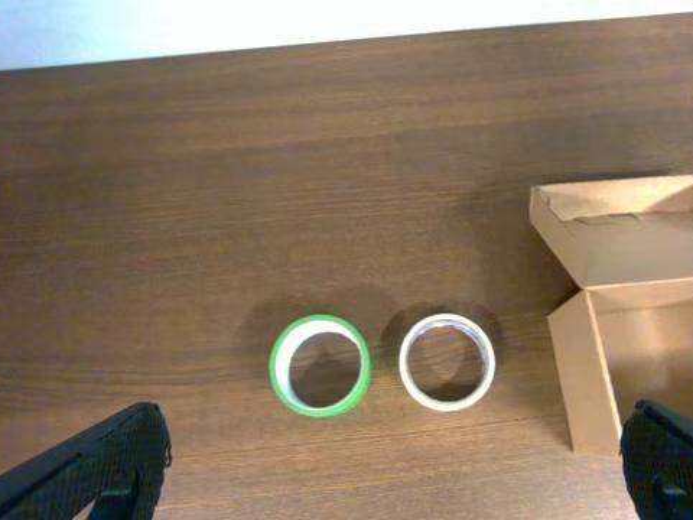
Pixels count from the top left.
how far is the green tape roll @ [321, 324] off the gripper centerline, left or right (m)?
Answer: 0.079 to the left
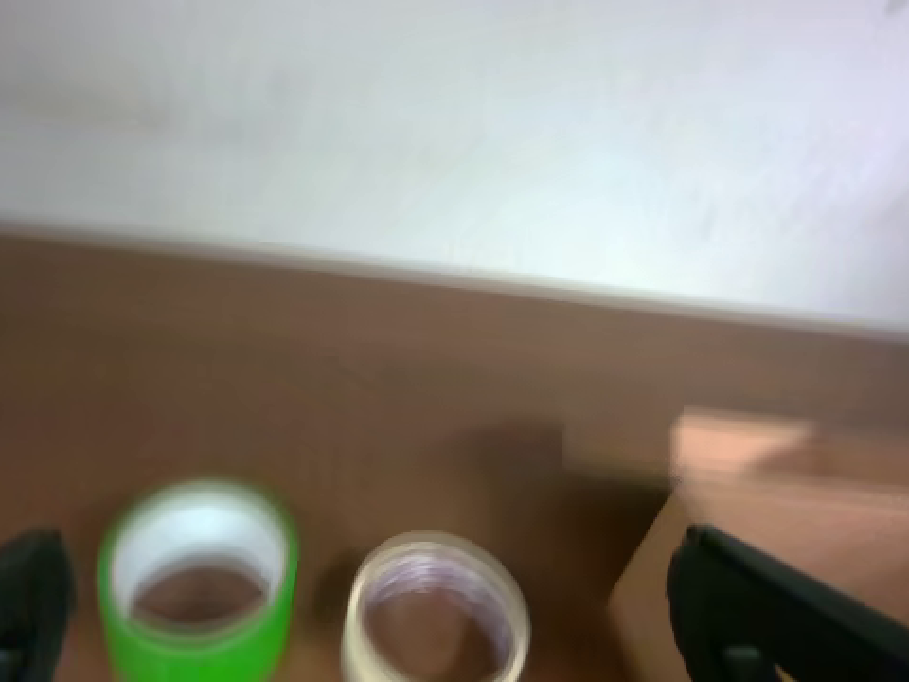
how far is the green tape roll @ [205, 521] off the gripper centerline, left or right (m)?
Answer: 0.093 to the left
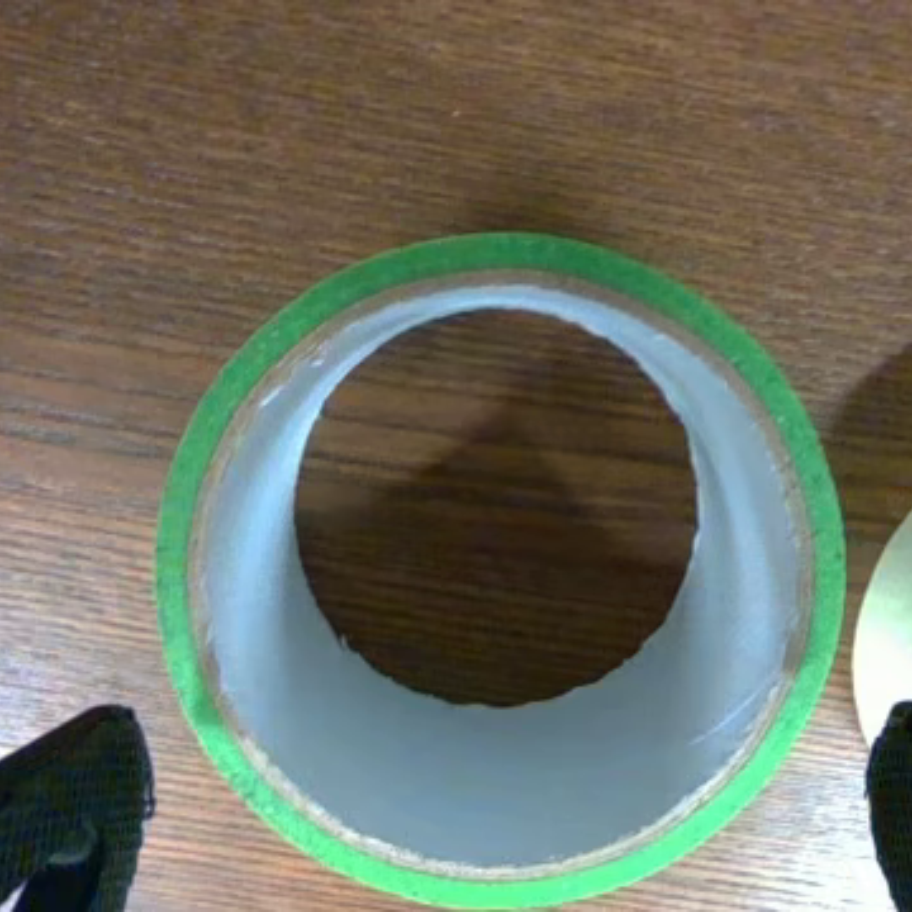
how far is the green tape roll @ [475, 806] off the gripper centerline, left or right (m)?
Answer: 0.007 to the left
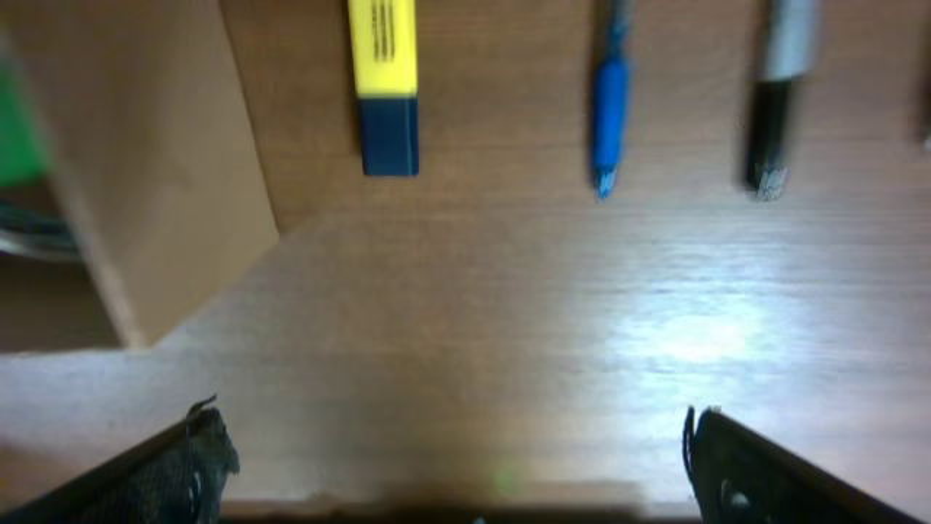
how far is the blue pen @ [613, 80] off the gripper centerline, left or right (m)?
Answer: 0.060 to the right
